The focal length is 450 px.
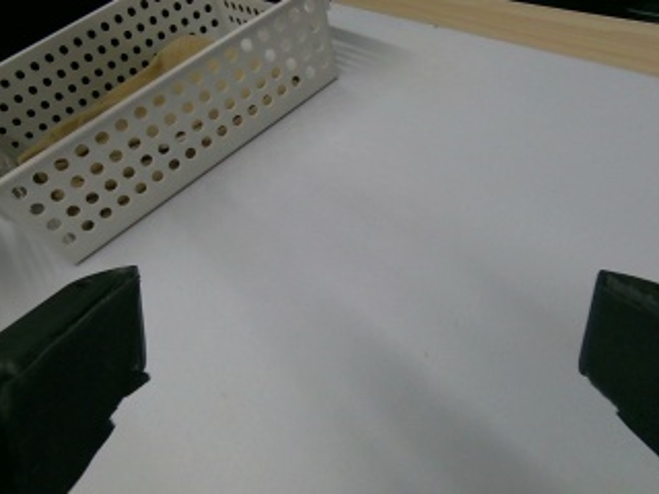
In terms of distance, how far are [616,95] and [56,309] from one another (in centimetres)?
33.9

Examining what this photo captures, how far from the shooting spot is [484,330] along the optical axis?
218 mm

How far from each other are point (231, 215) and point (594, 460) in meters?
0.25

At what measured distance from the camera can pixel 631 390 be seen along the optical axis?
0.254 feet

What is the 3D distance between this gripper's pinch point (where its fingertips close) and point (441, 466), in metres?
0.12

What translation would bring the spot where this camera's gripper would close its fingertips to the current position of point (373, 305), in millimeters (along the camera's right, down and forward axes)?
(18, 25, 129)

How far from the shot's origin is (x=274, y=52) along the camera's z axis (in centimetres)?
33.6

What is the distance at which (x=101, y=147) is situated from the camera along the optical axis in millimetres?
288

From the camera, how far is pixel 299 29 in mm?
341

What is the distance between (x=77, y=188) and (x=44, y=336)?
0.880 ft

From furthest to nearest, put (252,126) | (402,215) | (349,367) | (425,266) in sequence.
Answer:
(252,126)
(402,215)
(425,266)
(349,367)

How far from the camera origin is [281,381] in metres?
0.23

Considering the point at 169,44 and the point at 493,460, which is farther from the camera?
the point at 169,44

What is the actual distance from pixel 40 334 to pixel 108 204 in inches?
10.94

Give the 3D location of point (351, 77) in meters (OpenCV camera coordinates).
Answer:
(0.019, -0.148, 0.390)

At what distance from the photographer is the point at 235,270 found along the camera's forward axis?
28.1 centimetres

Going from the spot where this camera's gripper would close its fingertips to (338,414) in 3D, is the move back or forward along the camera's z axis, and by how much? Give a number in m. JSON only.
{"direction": "forward", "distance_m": 0.097}

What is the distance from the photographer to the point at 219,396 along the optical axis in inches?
9.05

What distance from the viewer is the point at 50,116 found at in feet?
1.40

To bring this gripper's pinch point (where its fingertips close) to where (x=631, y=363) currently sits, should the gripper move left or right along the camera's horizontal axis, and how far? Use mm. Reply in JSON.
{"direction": "right", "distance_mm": 46}

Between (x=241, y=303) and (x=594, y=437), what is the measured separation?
183mm

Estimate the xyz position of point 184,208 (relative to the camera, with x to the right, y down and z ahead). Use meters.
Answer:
(-0.109, -0.029, 0.333)

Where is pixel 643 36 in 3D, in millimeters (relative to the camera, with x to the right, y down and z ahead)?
(245, -165, 355)

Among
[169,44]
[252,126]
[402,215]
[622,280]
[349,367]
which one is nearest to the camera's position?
[622,280]

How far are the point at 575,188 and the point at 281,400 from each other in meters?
0.20

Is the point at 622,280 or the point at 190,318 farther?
the point at 190,318

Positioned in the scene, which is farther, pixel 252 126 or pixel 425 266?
pixel 252 126
